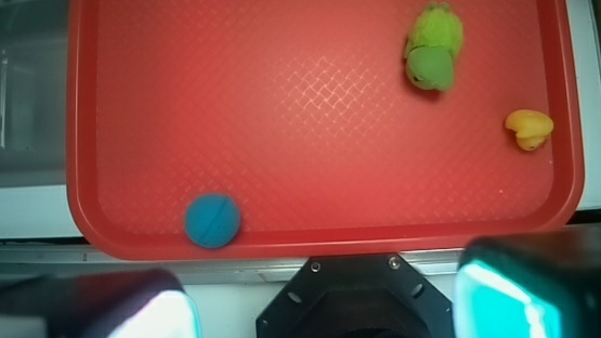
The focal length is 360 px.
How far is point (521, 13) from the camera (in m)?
0.315
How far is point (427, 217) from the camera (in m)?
0.301
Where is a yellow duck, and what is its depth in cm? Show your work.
Pixel: (527, 127)
Endpoints: (520, 109), (542, 144)
Apparent size = sqrt((542 - 520)^2 + (144 - 109)^2) = 41 px
True size: about 3.5 cm
Distance from the camera = focal length * true size / apparent size = 360 * 3.5 / 41 = 30.7 cm
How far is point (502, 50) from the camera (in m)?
0.312
